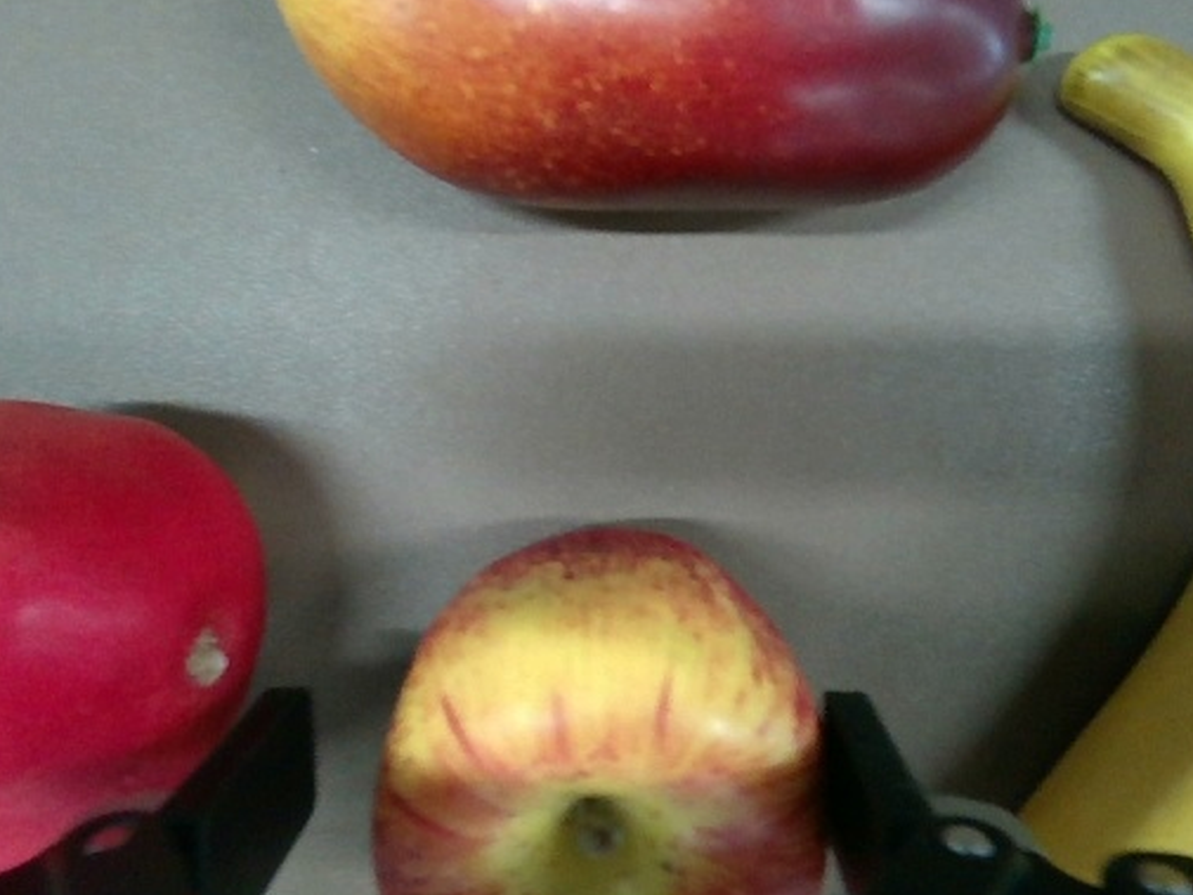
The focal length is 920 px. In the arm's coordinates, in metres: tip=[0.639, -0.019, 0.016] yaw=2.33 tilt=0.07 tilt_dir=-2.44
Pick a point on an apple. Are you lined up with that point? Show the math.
Apple: pixel (596, 771)
Where the gripper would land: (566, 748)
Offset right in the picture ≈ 0.007 m
Offset up in the picture ≈ 0.013 m, after correcting for the viewing angle (in raw pixels, the point is below the landing spot)
Picture right, in the arm's axes = (cos(yaw), sin(yaw)) = (cos(2.33), sin(2.33)) = (-0.688, 0.725)
Picture up, in the arm's axes = (-sin(yaw), cos(yaw)) = (-0.725, -0.688)
Move = offset right · picture right + offset up · picture up = 0.007 · (-0.688, 0.725) + 0.013 · (-0.725, -0.688) = (-0.014, -0.004) m
New position = tip + move = (0.639, -0.019) + (-0.014, -0.004) = (0.625, -0.023) m
Length of the move = √((-0.014)² + (-0.004)²) = 0.015 m
Lined up (within 0.02 m)? 0.015 < 0.02, so yes
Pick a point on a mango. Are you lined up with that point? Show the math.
Mango: pixel (650, 3)
Where the gripper would land: (566, 748)
Offset right in the picture ≈ 0.016 m
Offset up in the picture ≈ 0.117 m
Picture right, in the arm's axes = (cos(yaw), sin(yaw)) = (cos(2.33), sin(2.33)) = (-0.688, 0.725)
Picture up, in the arm's axes = (-sin(yaw), cos(yaw)) = (-0.725, -0.688)
Move = offset right · picture right + offset up · picture up = 0.016 · (-0.688, 0.725) + 0.117 · (-0.725, -0.688) = (-0.096, -0.069) m
New position = tip + move = (0.639, -0.019) + (-0.096, -0.069) = (0.543, -0.088) m
Length of the move = √((-0.096)² + (-0.069)²) = 0.118 m
Lined up (within 0.02 m)? 0.118 ≥ 0.02, so no
